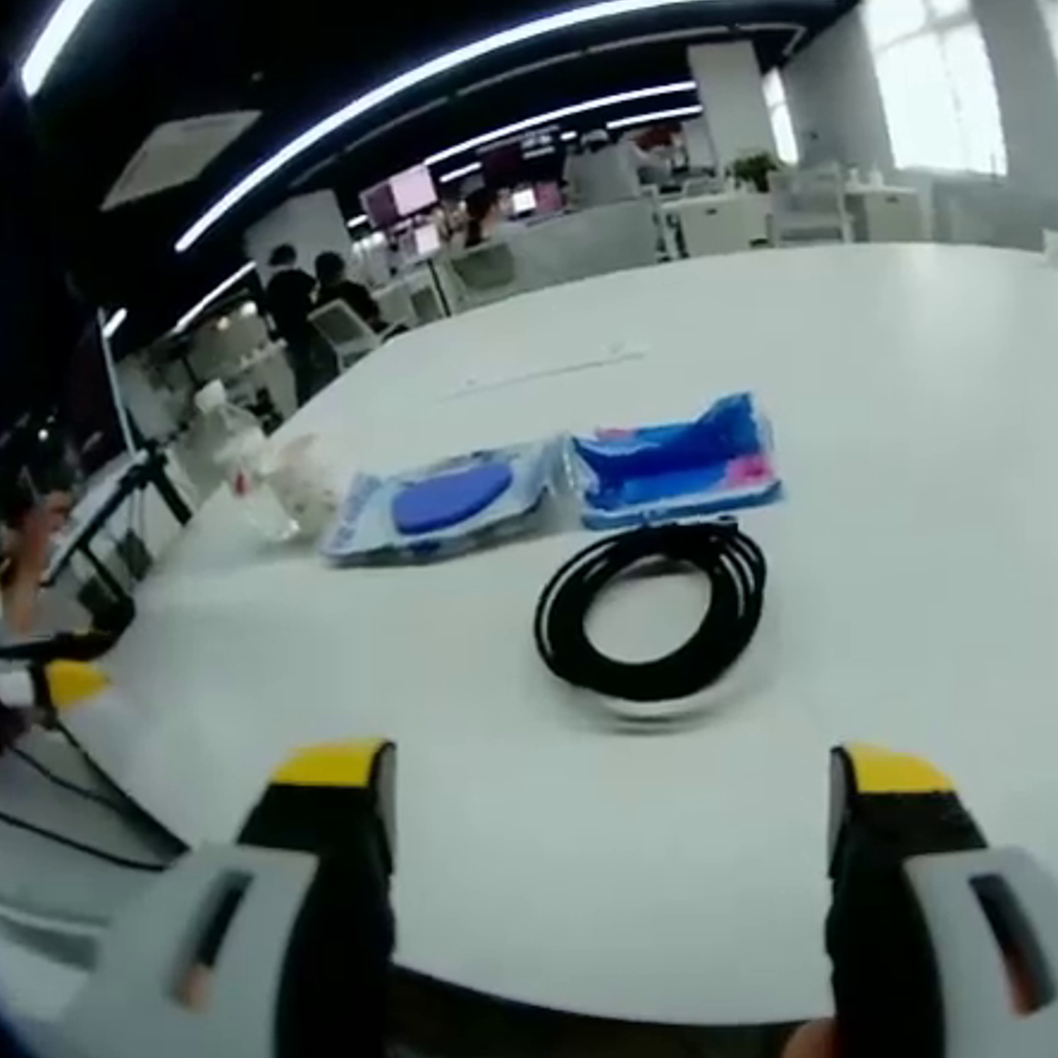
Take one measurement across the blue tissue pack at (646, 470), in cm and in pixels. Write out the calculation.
Actual size: about 13.5 cm
Edge pixels: (575, 485), (769, 445)
Size in pixels = sqrt((769 - 575)^2 + (485 - 445)^2) = 198 px
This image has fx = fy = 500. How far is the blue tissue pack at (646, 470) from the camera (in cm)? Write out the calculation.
Distance from the camera = focal length * actual size / size in pixels = 500 * 13.5 / 198 = 34.1 cm
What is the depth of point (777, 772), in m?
0.172
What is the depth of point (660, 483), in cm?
33.1
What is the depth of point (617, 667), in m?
0.225
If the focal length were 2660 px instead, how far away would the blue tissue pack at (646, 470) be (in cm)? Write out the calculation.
Distance from the camera = focal length * actual size / size in pixels = 2660 * 13.5 / 198 = 181.4 cm
